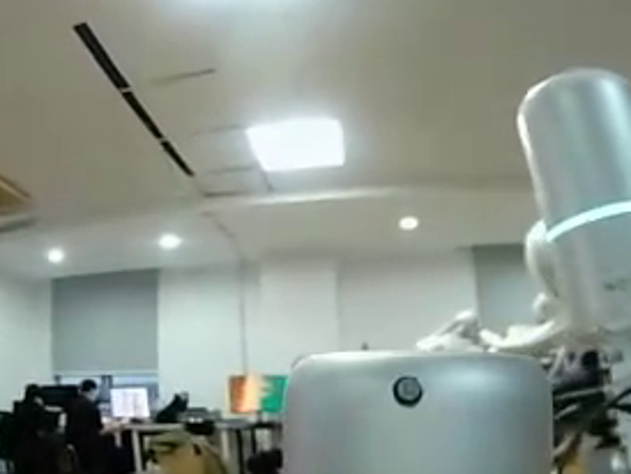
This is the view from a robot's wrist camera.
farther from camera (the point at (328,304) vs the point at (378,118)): the point at (328,304)
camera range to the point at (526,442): 0.2 feet
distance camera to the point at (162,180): 12.1 feet
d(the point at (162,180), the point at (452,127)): 7.2 feet
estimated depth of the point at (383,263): 16.4 feet
